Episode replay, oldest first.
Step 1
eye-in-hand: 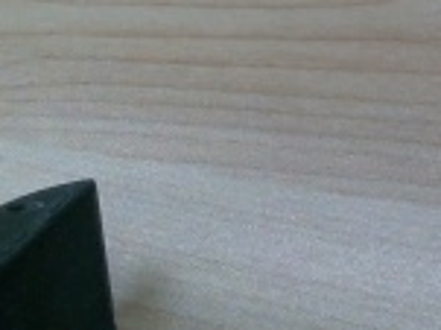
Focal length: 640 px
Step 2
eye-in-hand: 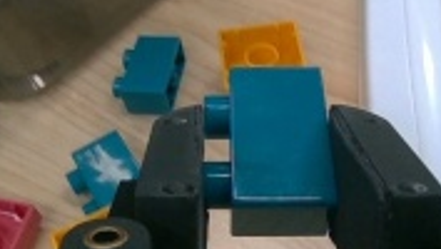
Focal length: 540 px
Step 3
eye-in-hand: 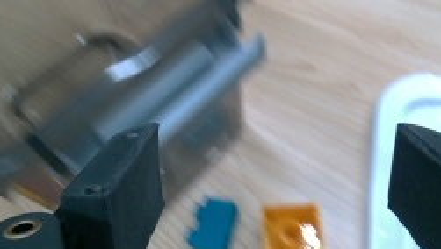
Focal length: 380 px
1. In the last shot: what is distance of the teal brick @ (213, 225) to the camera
22.1 cm
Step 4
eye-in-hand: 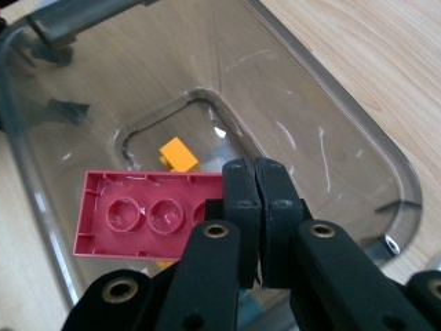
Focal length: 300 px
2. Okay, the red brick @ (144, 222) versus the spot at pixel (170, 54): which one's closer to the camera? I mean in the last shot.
the red brick @ (144, 222)
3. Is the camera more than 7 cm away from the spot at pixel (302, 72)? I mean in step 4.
yep
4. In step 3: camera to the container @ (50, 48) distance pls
36.7 cm
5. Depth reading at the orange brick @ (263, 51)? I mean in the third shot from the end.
21.3 cm
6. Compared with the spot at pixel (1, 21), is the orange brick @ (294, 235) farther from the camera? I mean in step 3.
nope
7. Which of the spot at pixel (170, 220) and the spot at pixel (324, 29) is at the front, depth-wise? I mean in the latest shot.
the spot at pixel (170, 220)
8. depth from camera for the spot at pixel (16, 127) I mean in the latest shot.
16.1 cm
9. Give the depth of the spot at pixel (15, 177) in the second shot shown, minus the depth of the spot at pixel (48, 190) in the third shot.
6.5 cm
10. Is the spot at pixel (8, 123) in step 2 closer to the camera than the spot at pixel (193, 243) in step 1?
nope
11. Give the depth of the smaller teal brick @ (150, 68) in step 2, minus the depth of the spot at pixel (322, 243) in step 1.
12.1 cm
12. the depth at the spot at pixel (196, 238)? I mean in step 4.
6.7 cm
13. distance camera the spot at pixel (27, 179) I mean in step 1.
11.6 cm
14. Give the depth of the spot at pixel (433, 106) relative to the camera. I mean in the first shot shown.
10.7 cm
